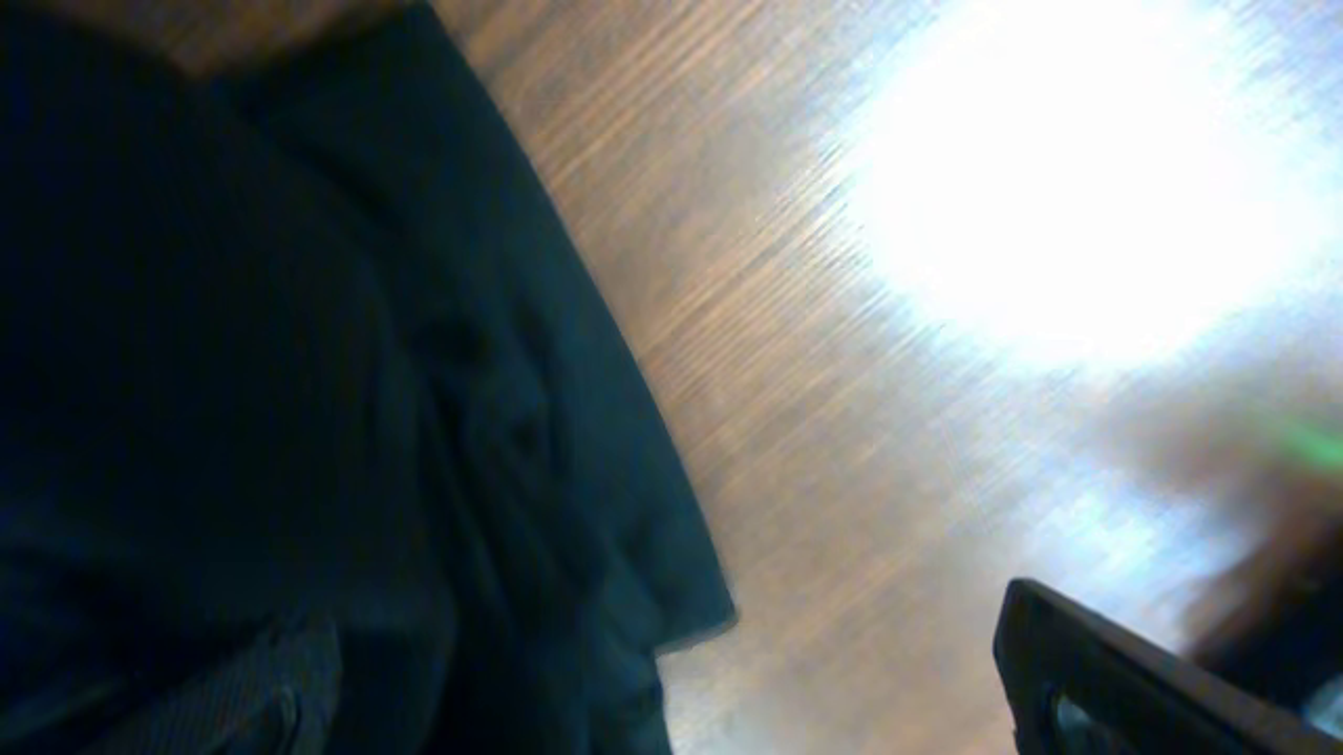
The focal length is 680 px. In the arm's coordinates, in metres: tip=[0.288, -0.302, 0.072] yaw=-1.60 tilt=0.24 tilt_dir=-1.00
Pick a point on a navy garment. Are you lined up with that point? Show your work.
Navy garment: at (332, 430)
Where the gripper would land: (606, 413)
Error right in the picture ~ -0.063 m
Error up in the picture ~ 0.001 m
Picture right, in the arm's axes = (cos(yaw), sin(yaw)) = (cos(-1.60), sin(-1.60)) = (-0.029, -1.000)
Picture up, in the arm's axes = (-sin(yaw), cos(yaw)) = (1.000, -0.029)
Move = error right * picture right + error up * picture up = -0.063 * (-0.029, -1.000) + 0.001 * (1.000, -0.029) = (0.003, 0.063) m
Target = tip + move = (0.288, -0.302) + (0.003, 0.063) = (0.291, -0.239) m
Distance to move = sqrt(0.003**2 + 0.063**2) = 0.063 m
Lined up (within 0.02 m)? 0.063 >= 0.02, so no
